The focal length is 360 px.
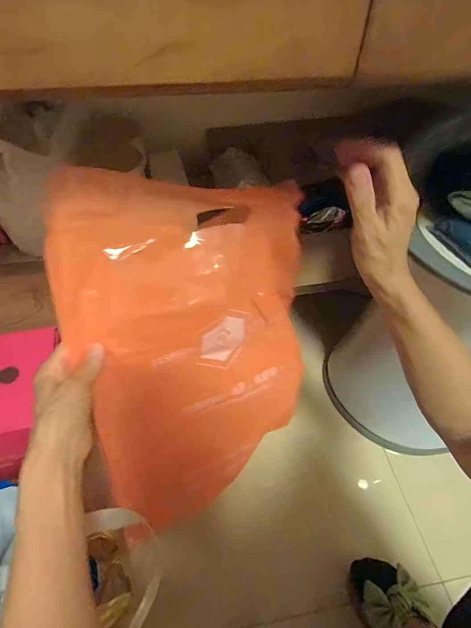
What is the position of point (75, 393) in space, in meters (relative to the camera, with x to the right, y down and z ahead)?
(-0.147, 0.073, 0.329)

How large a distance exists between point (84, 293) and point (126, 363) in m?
0.09

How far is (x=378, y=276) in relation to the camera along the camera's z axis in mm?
327

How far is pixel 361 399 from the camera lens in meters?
0.76

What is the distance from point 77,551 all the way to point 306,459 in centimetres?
56.9

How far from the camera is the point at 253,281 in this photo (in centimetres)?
42.7

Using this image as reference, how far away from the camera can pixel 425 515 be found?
63.2 centimetres

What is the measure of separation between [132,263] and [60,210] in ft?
0.25

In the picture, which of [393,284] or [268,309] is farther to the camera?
[268,309]

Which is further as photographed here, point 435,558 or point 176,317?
point 435,558

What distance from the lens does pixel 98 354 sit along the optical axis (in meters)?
0.36

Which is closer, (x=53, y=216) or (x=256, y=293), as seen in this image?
(x=53, y=216)

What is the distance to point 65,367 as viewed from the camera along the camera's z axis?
35.0 centimetres

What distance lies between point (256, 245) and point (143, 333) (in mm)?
158

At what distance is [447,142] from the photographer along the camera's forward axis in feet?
1.59

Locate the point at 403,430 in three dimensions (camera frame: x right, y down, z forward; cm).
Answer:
(33.8, 23.4, 71.9)

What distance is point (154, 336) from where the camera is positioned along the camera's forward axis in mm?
390

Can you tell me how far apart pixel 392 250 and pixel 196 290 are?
0.649 ft

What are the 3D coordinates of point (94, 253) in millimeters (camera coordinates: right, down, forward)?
(-132, -57, 335)

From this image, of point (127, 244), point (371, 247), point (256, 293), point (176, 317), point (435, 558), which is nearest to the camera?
point (371, 247)

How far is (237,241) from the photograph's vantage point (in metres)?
0.39

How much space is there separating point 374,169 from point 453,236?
0.23 metres

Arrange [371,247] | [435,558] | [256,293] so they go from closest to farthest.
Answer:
[371,247]
[256,293]
[435,558]
